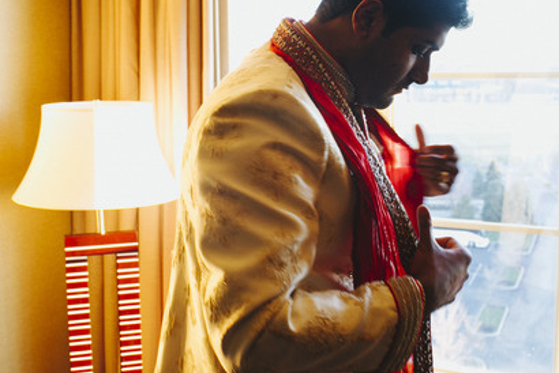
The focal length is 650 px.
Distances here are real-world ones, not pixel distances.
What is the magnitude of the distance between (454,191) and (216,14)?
3.59 ft

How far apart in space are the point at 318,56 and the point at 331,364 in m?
0.50

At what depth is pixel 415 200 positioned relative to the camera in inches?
53.8

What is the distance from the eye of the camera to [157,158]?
6.75ft

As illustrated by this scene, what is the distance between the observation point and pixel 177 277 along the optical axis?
1147 mm

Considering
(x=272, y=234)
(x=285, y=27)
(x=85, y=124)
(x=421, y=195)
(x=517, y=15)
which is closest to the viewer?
(x=272, y=234)

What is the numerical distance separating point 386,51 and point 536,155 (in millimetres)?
1392

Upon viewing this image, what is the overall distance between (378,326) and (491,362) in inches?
66.5

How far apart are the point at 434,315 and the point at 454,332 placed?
0.10 meters

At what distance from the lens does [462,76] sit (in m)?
2.36

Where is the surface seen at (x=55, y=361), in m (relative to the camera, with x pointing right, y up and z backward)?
(-0.92, -0.72, -2.67)

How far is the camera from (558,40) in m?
2.24

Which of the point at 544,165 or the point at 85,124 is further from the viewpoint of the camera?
the point at 544,165

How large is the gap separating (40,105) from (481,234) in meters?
1.72

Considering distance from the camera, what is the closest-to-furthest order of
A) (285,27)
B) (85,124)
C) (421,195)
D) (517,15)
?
(285,27) → (421,195) → (85,124) → (517,15)

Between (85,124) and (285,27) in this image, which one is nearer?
(285,27)

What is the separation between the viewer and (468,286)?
7.98 ft

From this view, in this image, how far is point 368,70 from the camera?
44.1 inches

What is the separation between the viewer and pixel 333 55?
1.12 metres

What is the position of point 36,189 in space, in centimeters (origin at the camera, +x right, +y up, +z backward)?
(-72, -1, -191)

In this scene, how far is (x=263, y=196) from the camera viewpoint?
0.84 m

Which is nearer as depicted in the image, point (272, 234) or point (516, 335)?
point (272, 234)

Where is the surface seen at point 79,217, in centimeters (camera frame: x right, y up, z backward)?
(-81, -13, -263)
